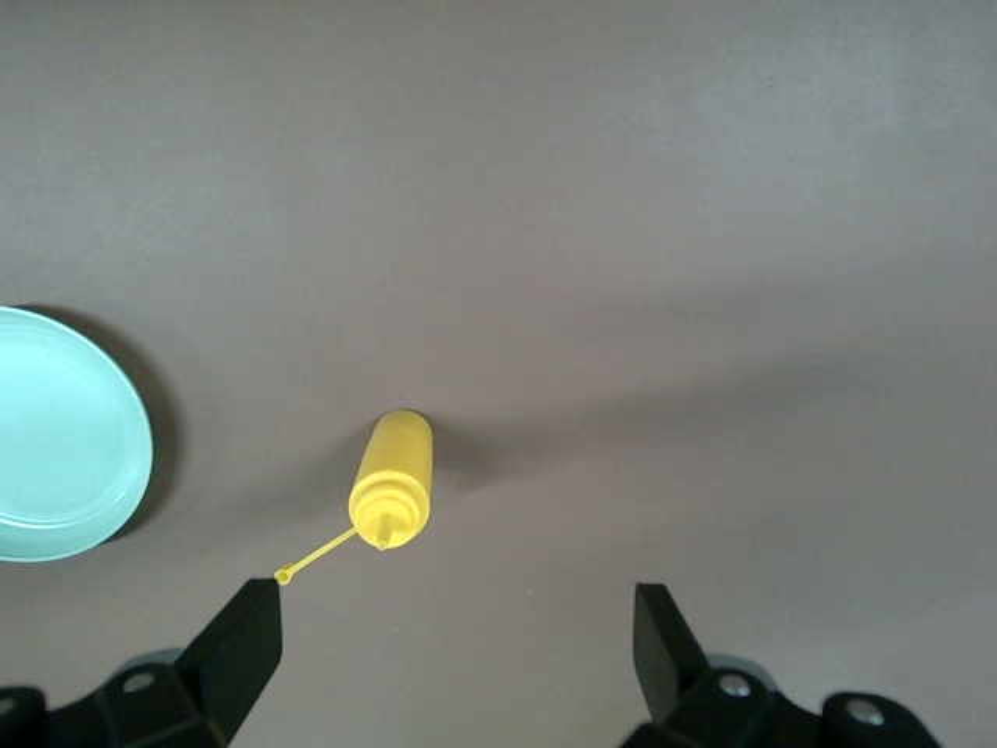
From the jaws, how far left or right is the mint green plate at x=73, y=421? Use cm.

31.7 cm left

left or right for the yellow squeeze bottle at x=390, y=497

Left

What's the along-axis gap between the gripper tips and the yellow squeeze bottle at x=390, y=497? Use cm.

About 17.9 cm

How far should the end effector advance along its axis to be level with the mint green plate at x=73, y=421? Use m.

About 0.301 m

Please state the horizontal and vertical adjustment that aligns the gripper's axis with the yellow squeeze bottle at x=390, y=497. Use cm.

5.1 cm left, 3.1 cm down

